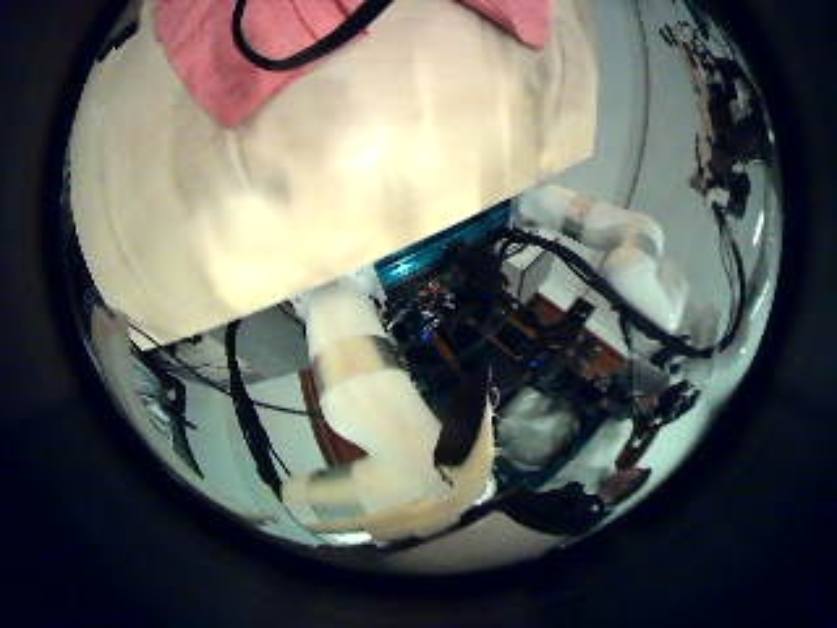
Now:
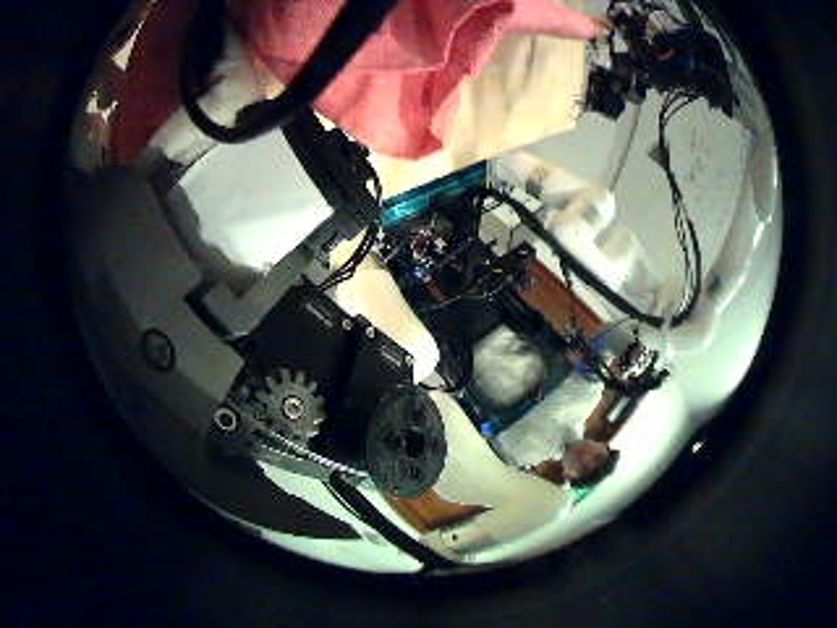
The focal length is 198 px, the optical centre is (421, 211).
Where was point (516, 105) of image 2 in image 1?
[546, 130]
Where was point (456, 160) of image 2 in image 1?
[479, 200]
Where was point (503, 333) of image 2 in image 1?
[528, 396]
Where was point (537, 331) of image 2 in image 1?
[568, 388]
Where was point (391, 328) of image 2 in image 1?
[416, 463]
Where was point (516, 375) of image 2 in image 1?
[545, 436]
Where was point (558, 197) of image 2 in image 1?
[604, 236]
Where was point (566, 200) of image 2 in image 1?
[613, 238]
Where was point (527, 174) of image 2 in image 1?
[562, 210]
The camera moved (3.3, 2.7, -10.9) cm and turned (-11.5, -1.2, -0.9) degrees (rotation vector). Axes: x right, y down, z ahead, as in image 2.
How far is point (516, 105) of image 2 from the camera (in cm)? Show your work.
In image 1: (546, 130)
Lens distortion: too large to triangulate
Estimated depth ~ 39.3 cm
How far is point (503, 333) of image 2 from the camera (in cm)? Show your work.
In image 1: (528, 396)
Lens distortion: too large to triangulate
Estimated depth ~ 60.5 cm
